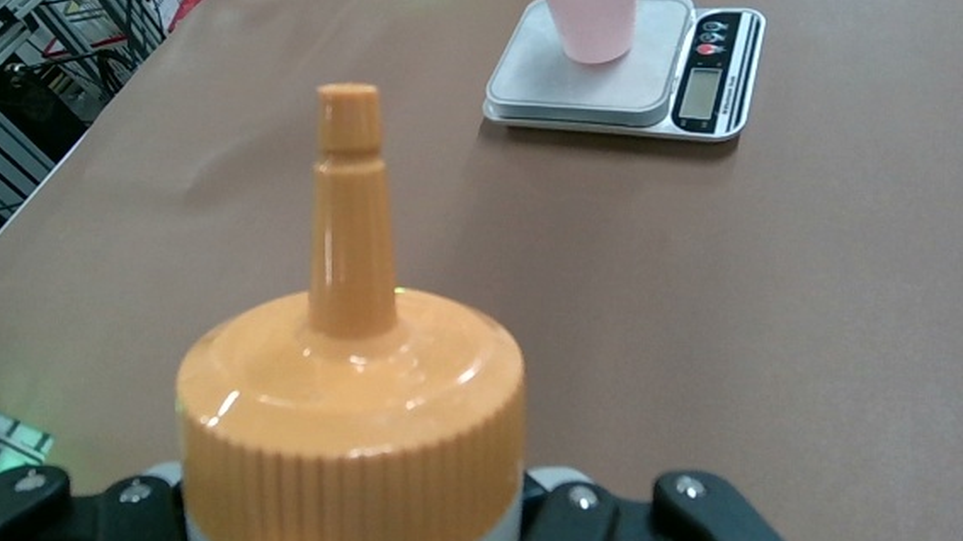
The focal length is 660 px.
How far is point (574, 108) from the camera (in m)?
0.505
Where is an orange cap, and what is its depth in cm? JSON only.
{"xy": [351, 392], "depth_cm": 8.5}
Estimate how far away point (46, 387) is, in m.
0.535
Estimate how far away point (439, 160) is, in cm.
56.3
